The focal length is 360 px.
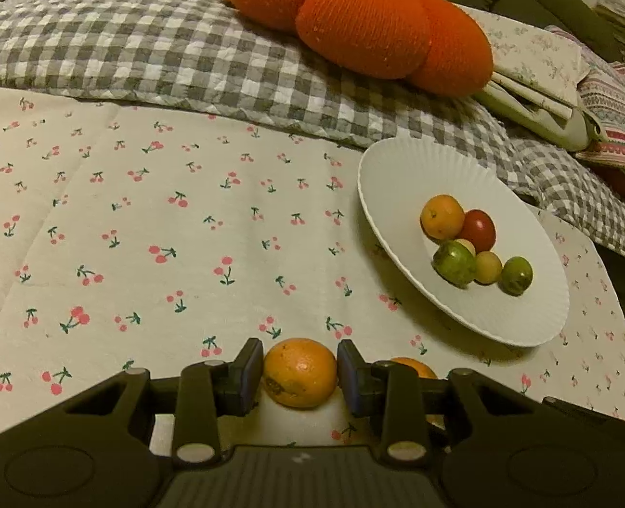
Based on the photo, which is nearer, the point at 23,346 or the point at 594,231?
the point at 23,346

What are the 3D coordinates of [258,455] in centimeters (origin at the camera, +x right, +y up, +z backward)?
(-1.0, -3.8, -5.9)

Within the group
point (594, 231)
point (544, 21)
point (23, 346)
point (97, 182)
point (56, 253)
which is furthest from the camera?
point (544, 21)

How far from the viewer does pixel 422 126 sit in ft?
1.151

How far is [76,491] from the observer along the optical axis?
4.1 centimetres

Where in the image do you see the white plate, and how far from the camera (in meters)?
(382, 170), 0.278 meters

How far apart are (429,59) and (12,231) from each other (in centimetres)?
38.2

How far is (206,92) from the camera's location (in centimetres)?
28.8

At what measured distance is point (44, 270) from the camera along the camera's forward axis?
16.7cm

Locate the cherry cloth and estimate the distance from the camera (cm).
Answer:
[160, 227], 21.4 cm

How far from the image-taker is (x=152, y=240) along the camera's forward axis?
0.207 metres

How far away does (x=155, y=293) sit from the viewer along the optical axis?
0.609 ft

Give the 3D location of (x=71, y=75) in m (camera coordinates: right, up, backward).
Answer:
(-0.224, 0.170, -0.250)

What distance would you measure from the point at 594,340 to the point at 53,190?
0.514 meters

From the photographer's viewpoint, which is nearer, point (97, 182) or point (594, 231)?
point (97, 182)

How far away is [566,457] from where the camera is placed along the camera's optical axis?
0.048 m

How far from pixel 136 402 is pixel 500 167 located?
0.421 m

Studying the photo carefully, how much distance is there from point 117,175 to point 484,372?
0.297m

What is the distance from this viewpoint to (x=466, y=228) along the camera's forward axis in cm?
27.7
